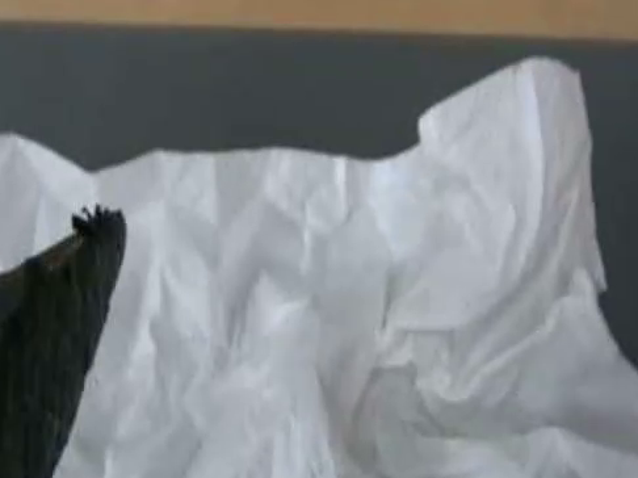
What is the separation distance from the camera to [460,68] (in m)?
0.217

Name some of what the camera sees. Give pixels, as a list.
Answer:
- crumpled white tissue [338, 391]

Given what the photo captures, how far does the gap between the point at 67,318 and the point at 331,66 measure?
13.6cm

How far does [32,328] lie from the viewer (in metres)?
0.091

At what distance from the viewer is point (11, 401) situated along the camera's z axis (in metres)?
0.086

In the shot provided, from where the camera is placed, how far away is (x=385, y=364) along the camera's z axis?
0.150 m

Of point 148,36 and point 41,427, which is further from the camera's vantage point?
point 148,36

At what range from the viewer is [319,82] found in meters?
0.216

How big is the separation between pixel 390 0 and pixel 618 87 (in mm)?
82

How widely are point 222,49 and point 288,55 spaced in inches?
0.90

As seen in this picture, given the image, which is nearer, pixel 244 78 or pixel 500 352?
pixel 500 352

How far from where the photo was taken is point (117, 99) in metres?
0.212

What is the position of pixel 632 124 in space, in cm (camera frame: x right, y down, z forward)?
(9.9, -2.7, 19.9)

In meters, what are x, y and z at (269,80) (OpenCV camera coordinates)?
(-0.016, -0.040, 0.216)

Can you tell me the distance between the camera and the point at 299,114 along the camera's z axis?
21.0 cm

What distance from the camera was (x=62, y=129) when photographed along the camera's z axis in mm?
206

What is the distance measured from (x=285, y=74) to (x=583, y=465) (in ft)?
0.435

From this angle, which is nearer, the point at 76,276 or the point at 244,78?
the point at 76,276
